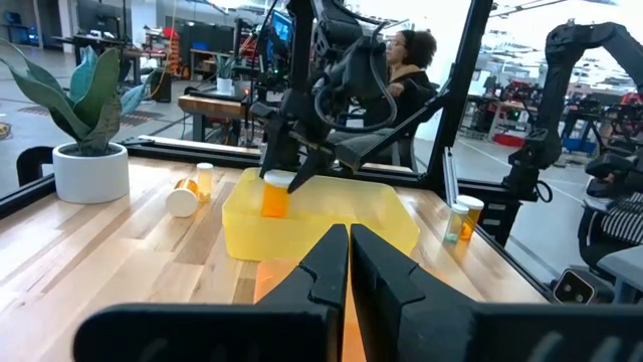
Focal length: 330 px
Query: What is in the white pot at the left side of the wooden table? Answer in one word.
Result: Plant
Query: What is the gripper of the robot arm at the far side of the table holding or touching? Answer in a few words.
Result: An orange bottle with a white cap
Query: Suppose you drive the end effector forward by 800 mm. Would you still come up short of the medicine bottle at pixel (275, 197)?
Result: No
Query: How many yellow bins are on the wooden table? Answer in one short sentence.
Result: There is one yellow bin on the table.
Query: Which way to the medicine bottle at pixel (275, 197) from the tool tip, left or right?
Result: Left
